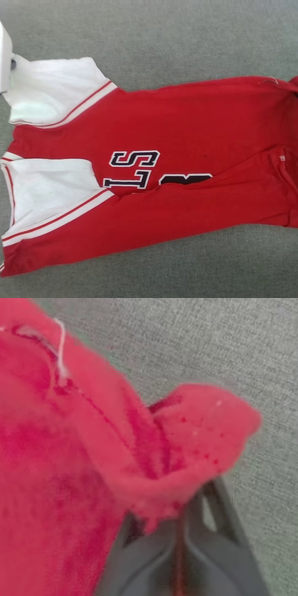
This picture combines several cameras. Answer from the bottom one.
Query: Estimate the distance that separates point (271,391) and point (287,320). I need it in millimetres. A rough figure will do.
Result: 32
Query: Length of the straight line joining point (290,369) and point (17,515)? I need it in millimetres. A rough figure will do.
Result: 114
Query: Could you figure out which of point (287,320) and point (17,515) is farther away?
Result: point (287,320)
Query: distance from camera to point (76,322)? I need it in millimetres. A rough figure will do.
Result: 191
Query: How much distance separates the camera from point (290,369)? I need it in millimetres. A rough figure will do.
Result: 189
